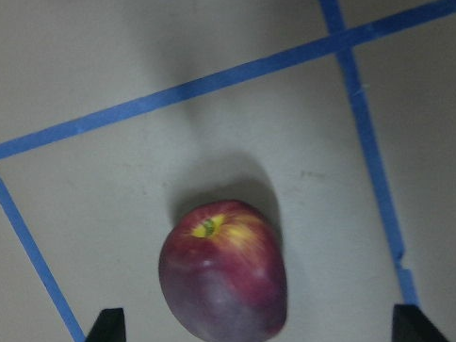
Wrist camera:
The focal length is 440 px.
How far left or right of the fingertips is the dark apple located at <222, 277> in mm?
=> 13 left
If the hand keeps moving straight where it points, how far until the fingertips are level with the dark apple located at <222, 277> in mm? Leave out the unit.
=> 74
